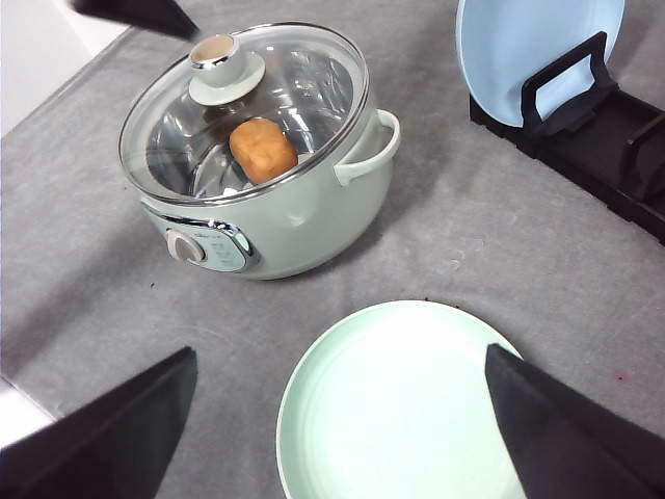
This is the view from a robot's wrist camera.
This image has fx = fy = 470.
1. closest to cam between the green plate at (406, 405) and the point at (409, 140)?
green plate at (406, 405)
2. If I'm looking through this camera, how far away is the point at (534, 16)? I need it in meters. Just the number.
0.465
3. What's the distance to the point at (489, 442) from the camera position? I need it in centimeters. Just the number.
34.2
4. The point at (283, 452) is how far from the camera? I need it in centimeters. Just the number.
36.0
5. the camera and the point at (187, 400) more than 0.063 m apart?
yes
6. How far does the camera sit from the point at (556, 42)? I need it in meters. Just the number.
0.481
